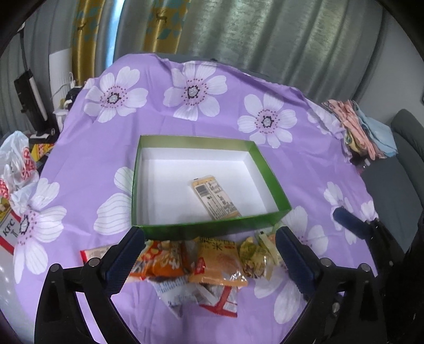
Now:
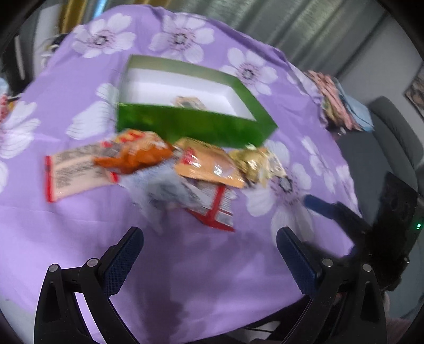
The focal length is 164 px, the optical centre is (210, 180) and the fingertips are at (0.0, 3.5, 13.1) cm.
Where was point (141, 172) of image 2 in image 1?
[161, 283]
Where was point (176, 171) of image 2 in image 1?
[189, 280]
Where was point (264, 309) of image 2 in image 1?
out of view
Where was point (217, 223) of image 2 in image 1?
[223, 311]
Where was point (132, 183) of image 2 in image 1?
[156, 286]
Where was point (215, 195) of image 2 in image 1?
[223, 291]
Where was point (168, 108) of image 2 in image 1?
[182, 224]
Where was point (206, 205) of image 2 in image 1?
[214, 303]
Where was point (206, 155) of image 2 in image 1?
[215, 263]
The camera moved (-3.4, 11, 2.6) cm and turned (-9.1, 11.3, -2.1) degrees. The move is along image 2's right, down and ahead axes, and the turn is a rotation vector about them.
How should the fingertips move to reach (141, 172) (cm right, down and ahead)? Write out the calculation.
Match in image 1: (161, 283)
Lens distortion: too large to triangulate
Depth ≈ 15.0 cm
Right of the camera ≈ -6.8 cm
Down from the camera ≈ -0.8 cm
From the fingertips = (right, down, depth) − fingertips = (-6.8, -0.8, 15.0) − (0.0, 3.5, 13.1) = (-6.8, -4.3, 1.9) cm
Is that point where the fingertips would close? no
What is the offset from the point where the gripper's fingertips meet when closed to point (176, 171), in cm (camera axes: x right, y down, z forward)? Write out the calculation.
Match in image 1: (189, 280)
Lens distortion: too large to triangulate
Depth ≈ 17.0 cm
Right of the camera = (x − centre x) × depth / focal length = (176 − 210) × 17.0 / 164 = -3.5 cm
Down from the camera = (y − centre y) × depth / focal length = (171 − 180) × 17.0 / 164 = -0.9 cm
From the fingertips = (right, down, depth) − fingertips = (-3.5, -0.9, 17.0) − (0.0, 3.5, 13.1) = (-3.5, -4.4, 3.9) cm
Is that point where the fingertips would close? no
